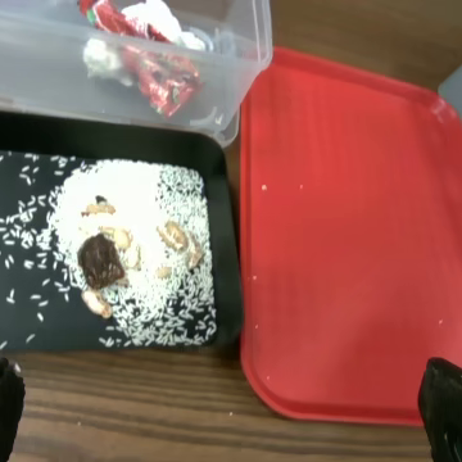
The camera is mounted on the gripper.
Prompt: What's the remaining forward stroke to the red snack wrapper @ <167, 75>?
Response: 30 cm more.

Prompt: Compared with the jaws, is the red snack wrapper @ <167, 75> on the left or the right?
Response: Left!

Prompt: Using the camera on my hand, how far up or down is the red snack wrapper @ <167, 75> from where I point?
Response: 4 cm up.

